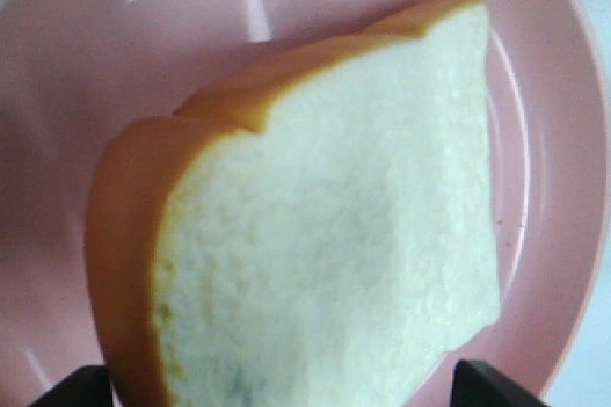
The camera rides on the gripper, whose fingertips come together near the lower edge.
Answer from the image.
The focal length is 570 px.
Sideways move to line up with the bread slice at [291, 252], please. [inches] right by 0.1in
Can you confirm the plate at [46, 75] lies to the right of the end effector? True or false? false
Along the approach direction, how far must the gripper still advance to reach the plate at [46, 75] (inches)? 1.4in
